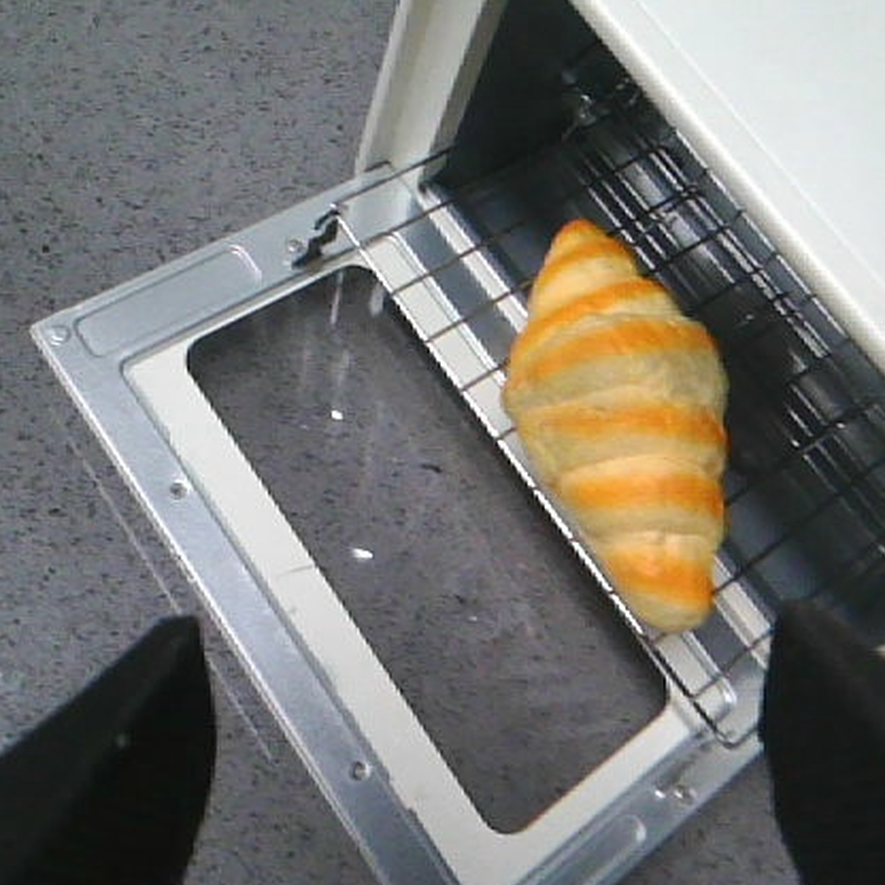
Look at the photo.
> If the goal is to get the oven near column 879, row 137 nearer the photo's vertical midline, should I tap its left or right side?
right
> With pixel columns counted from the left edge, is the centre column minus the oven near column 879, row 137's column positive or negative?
negative
